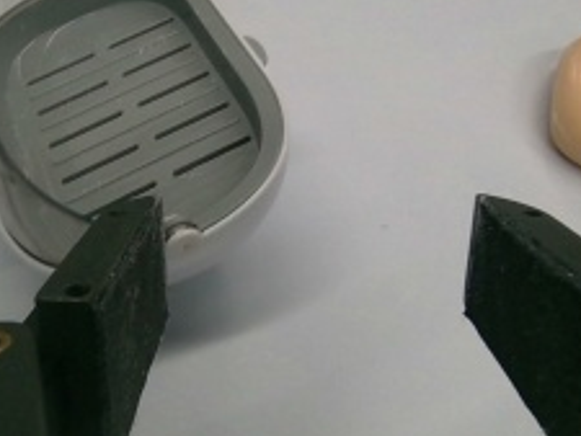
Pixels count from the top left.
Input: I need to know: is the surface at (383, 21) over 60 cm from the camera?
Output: No
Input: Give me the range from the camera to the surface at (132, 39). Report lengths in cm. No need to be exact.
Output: 20 cm
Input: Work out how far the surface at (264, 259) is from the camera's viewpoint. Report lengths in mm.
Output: 198 mm
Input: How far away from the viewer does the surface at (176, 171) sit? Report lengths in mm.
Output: 167 mm
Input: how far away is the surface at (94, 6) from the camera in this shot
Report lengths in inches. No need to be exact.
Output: 8 in
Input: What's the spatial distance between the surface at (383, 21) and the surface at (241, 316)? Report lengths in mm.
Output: 189 mm
